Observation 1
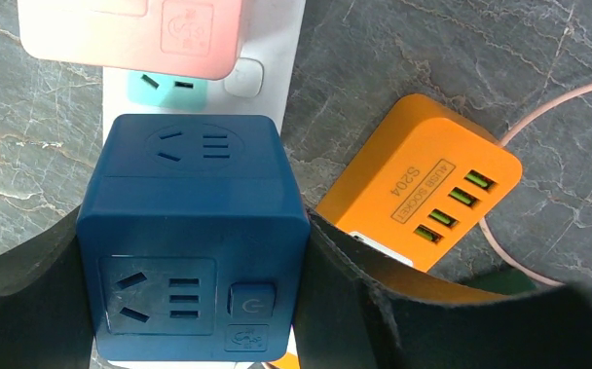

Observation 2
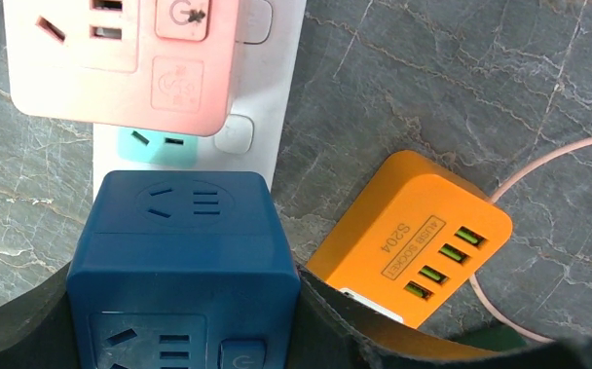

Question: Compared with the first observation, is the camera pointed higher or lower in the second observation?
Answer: higher

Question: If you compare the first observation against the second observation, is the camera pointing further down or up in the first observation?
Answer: down

